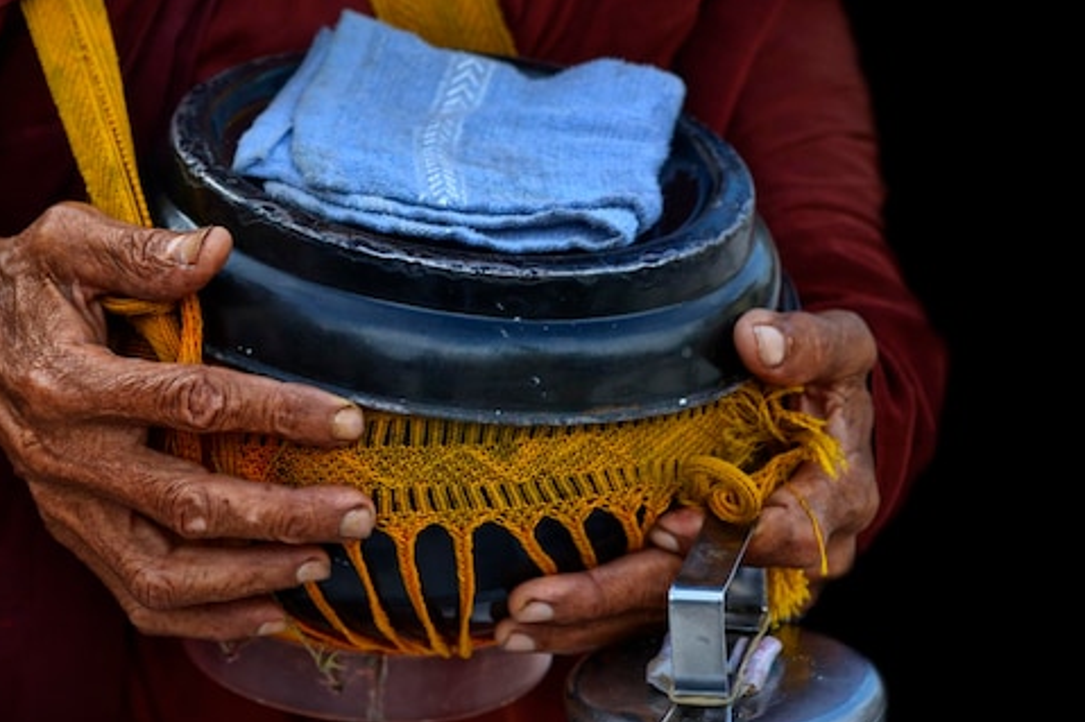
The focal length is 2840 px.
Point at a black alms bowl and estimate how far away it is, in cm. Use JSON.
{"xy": [472, 322], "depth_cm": 86.9}
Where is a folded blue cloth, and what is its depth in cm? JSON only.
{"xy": [465, 143], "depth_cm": 94.3}
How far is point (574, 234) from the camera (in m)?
0.900
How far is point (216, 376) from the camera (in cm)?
88.9
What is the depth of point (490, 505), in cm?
88.4
